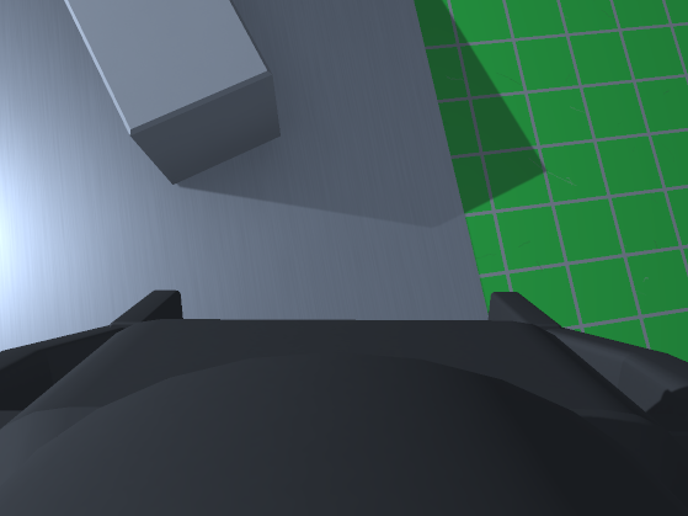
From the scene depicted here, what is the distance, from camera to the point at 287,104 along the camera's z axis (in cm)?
22.0

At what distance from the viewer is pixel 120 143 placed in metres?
0.209

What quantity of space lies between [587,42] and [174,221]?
0.243 meters

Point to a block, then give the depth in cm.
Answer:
(175, 64), 16.1 cm

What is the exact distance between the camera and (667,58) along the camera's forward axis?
24.5cm

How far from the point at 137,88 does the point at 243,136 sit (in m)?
0.049

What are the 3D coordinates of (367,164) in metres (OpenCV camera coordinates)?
(0.012, -0.047, 0.218)

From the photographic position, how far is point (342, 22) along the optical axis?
232mm

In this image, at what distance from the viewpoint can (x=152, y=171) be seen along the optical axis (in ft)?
0.680

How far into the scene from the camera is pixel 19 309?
0.190 m

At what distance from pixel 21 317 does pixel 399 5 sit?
0.246m

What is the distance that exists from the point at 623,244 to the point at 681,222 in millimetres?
35

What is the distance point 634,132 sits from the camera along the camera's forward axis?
0.234 meters

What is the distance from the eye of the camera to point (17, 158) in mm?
203

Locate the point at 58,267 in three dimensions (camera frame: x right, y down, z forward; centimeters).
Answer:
(-13.3, 0.5, 19.5)

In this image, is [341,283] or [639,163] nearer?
[341,283]

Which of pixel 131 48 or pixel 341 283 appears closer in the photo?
pixel 131 48

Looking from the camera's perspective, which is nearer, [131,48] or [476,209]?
[131,48]
